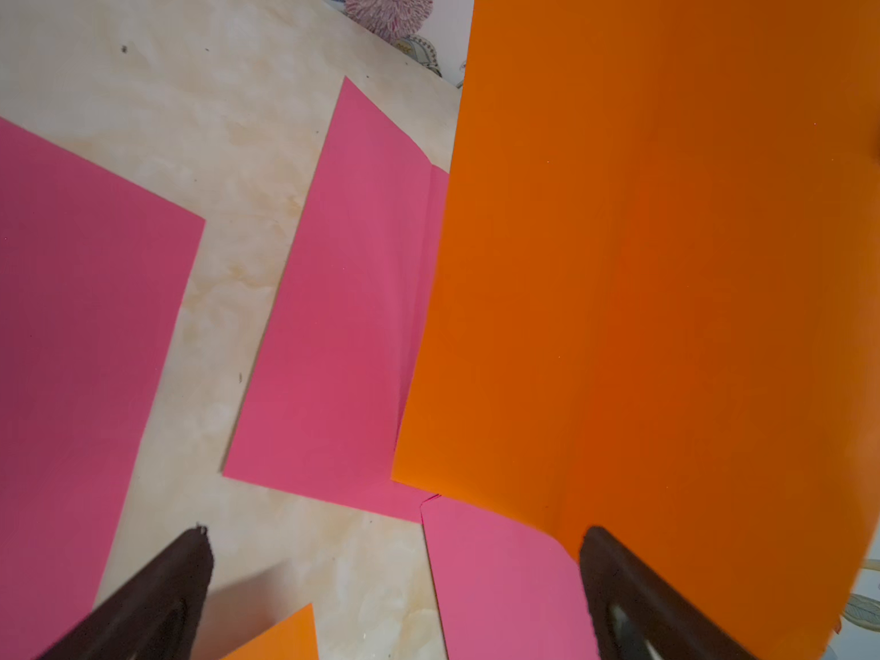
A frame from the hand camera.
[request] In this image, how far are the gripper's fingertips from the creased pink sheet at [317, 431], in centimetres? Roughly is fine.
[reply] 13 centimetres
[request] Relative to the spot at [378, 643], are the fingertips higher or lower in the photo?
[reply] higher
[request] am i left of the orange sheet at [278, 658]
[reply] no
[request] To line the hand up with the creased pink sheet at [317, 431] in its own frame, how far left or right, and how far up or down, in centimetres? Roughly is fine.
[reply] left: 4 centimetres and down: 5 centimetres
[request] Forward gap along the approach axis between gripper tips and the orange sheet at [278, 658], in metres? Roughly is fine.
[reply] 0.02 metres
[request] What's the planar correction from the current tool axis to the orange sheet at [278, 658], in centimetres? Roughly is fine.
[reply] left: 5 centimetres and down: 9 centimetres
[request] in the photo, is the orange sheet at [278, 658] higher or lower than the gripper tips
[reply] lower
